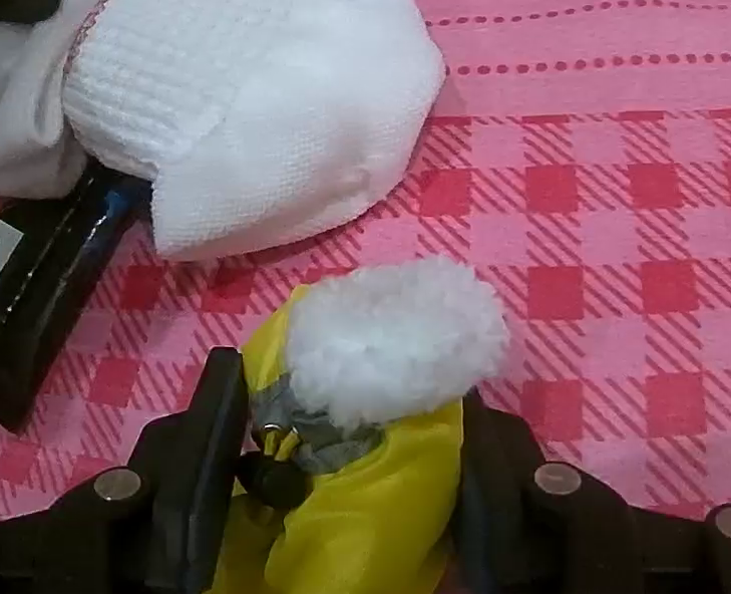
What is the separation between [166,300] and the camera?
154 millimetres

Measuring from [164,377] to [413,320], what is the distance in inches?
3.02

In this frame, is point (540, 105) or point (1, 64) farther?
point (540, 105)

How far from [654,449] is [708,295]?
1.45 inches

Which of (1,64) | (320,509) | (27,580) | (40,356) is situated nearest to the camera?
(27,580)

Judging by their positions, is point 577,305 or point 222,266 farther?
point 222,266

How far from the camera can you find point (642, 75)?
151mm

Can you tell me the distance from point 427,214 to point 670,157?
0.211 ft

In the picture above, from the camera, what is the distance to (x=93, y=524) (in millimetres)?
69

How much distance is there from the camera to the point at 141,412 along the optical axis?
14.1 cm

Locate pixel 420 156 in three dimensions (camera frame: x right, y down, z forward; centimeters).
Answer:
(1.4, -3.6, 15.5)

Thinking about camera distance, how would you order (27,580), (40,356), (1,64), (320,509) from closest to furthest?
(27,580), (320,509), (1,64), (40,356)

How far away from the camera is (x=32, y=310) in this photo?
0.144 metres

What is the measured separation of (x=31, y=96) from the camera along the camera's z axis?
12.7 centimetres

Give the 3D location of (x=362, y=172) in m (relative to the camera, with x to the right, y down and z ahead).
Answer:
(-0.001, -0.029, 0.140)

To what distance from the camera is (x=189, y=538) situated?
0.072 m

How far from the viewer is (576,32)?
0.529ft

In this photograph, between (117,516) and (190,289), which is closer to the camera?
(117,516)

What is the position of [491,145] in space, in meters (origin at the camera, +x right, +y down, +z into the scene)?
(0.033, -0.038, 0.152)

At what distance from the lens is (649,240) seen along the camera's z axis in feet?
0.435

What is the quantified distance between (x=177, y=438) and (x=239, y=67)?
0.257 ft

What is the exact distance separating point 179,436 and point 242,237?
0.196ft
